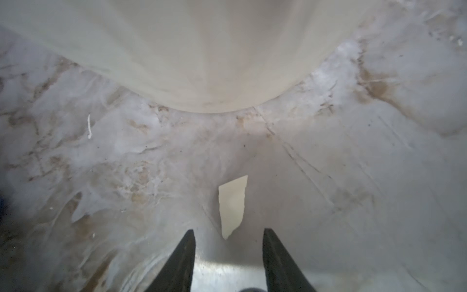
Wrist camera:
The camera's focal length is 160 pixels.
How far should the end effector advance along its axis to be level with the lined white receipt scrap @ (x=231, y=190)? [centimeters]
2.8 centimeters
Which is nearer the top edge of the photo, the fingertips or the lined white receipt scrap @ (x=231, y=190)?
the lined white receipt scrap @ (x=231, y=190)
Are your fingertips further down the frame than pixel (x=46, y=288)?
no
